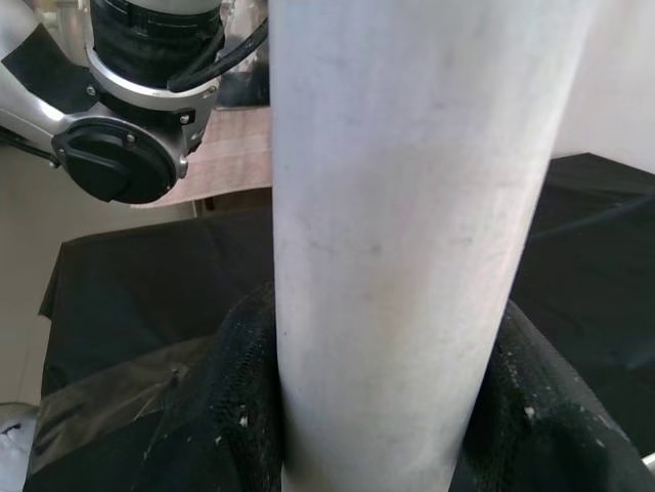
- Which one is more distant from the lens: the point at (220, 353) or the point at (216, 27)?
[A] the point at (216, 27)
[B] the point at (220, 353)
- [A]
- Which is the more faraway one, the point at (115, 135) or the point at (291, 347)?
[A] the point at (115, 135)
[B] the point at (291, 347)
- [A]
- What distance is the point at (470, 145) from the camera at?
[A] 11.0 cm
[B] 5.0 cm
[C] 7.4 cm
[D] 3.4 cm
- [B]
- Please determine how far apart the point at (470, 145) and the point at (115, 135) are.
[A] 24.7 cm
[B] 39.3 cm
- [A]
